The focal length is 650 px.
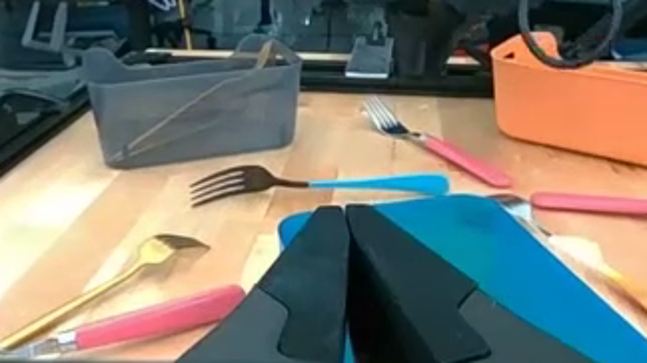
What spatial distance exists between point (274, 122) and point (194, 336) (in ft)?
0.888

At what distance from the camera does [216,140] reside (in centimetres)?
58.5

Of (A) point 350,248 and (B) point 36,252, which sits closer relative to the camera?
(A) point 350,248

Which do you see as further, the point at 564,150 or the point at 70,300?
the point at 564,150

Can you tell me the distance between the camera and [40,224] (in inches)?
18.83

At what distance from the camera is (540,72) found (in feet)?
1.880

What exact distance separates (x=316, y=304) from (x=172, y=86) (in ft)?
1.640

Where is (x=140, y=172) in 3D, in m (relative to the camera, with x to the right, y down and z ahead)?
(-0.162, -0.008, 0.564)

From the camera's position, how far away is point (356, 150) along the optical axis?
607mm

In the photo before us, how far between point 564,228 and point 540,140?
0.149 m

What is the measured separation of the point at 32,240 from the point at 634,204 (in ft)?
1.457

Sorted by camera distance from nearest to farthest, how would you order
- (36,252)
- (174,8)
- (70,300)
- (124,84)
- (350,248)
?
(350,248)
(70,300)
(36,252)
(124,84)
(174,8)

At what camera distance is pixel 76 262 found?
0.434m

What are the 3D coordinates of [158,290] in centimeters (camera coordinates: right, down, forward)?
(-10.4, 6.8, 40.7)

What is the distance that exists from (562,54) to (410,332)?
708 mm

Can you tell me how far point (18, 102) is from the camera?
0.651 meters

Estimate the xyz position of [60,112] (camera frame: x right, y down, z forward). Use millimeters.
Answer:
(-279, -73, 663)

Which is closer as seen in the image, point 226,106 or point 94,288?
point 94,288

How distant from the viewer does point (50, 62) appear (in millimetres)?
3421

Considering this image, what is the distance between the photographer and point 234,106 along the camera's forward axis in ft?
1.887

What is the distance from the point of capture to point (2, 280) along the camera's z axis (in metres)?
0.413

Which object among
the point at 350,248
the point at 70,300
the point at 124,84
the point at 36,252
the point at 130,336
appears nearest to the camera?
the point at 350,248
